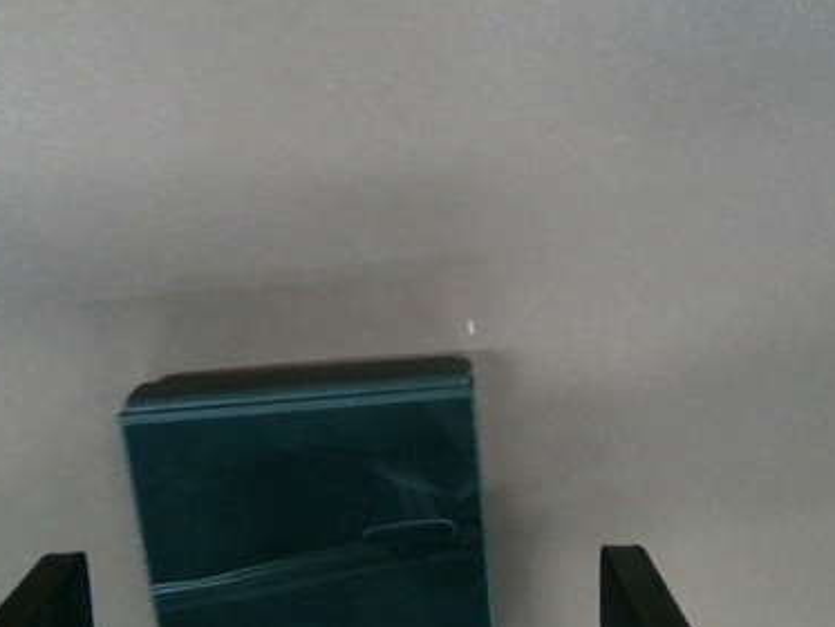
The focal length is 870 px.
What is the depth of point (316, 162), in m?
0.178
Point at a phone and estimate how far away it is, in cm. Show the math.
Position in the image: (319, 551)
Endpoints: (148, 574), (485, 545)
Apparent span = sqrt((485 - 148)^2 + (574 - 545)^2) = 338 px
Actual span: about 7.0 cm
Depth = focal length * actual span / apparent span = 870 * 7.0 / 338 = 18.0 cm
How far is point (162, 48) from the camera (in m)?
0.175
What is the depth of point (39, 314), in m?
0.187
